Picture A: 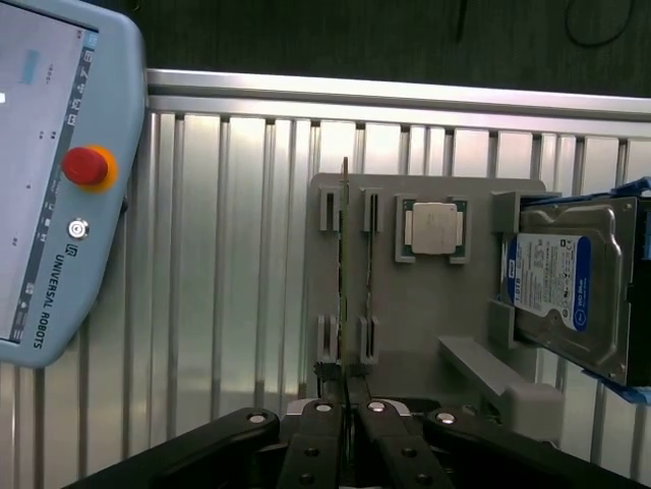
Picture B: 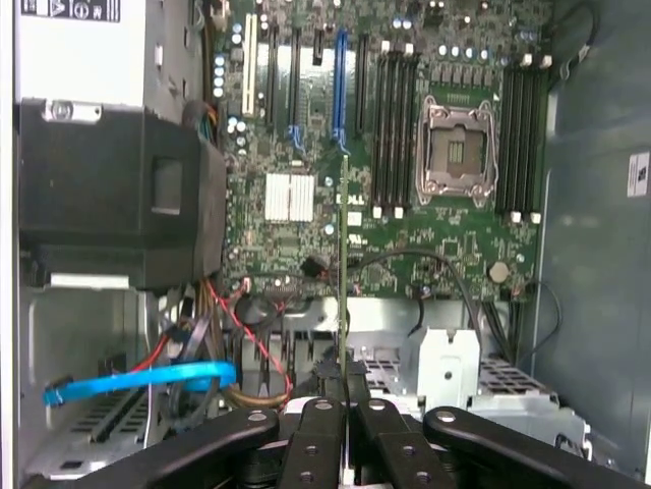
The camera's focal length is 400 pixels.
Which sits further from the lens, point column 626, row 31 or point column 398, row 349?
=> point column 398, row 349
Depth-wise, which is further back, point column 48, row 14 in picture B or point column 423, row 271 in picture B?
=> point column 423, row 271 in picture B
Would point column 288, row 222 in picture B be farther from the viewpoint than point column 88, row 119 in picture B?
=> yes
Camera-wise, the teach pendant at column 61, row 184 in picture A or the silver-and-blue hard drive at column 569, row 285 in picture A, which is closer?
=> silver-and-blue hard drive
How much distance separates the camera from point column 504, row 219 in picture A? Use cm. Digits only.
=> 33.0
